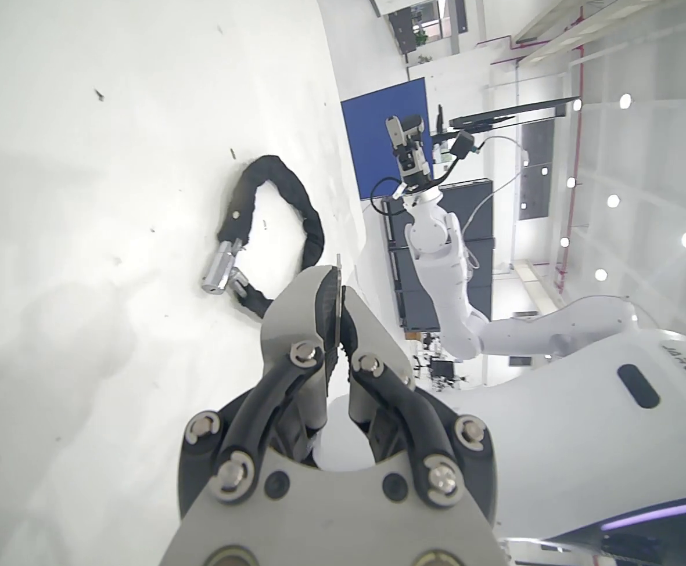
- Where along the depth axis is the spot at x=532, y=403, counting from the camera?
- 38.0 cm
- quick q: the spot at x=495, y=157 under 300 cm from the cam? (Y/N)
- N
- In terms of distance to the camera, which is greater: the spot at x=243, y=176 or the spot at x=581, y=194?
- the spot at x=581, y=194
